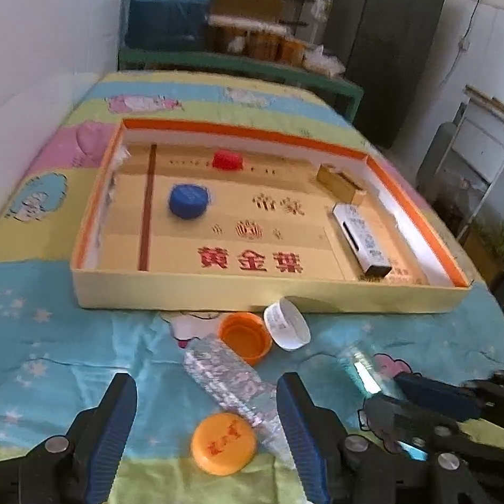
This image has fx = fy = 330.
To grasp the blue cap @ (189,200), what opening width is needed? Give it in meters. Probably around 0.032 meters.
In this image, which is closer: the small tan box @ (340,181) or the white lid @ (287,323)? That's the white lid.
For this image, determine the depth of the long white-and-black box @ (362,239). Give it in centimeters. Roughly 25.4 centimeters from the viewpoint.
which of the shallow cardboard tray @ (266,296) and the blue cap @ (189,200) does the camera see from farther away Probably the blue cap.
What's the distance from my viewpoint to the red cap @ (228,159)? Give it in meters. Approximately 0.306 meters.
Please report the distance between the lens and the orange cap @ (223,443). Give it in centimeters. 14.0 centimeters from the camera.
